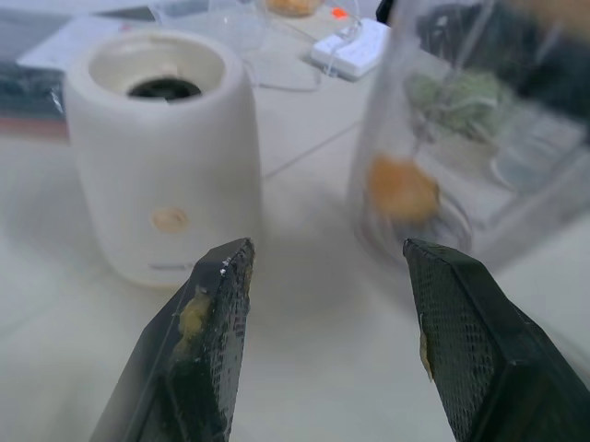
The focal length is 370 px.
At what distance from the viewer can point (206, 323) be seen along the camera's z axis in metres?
0.063

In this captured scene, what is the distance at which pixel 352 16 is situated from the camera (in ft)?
2.305

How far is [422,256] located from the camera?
9.1 centimetres

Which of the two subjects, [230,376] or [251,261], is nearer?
[230,376]

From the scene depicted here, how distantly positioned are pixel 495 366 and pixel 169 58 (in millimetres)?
259

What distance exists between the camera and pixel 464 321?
68 mm

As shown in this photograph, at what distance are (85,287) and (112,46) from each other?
180 mm

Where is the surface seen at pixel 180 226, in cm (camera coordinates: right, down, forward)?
(-8.0, 0.2, 25.2)

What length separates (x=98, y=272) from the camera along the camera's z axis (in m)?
0.294

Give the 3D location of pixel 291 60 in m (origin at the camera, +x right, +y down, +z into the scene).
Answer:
(-0.007, -0.254, 0.565)

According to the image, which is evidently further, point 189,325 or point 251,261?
point 251,261

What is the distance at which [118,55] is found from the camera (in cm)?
22.8

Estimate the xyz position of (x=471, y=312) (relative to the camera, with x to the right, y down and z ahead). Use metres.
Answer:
(0.032, 0.016, 0.066)

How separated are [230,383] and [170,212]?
0.616ft

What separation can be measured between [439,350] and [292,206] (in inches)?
11.35

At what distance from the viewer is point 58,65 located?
1.249ft

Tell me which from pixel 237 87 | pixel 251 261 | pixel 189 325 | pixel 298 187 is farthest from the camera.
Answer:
pixel 298 187

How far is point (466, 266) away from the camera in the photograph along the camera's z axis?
2.93 inches

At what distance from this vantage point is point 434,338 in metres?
0.082

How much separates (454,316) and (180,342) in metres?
0.052

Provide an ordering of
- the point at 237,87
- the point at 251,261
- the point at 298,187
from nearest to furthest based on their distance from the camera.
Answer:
1. the point at 251,261
2. the point at 237,87
3. the point at 298,187

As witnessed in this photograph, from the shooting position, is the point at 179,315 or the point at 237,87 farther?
the point at 237,87

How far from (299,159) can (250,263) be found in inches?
12.73
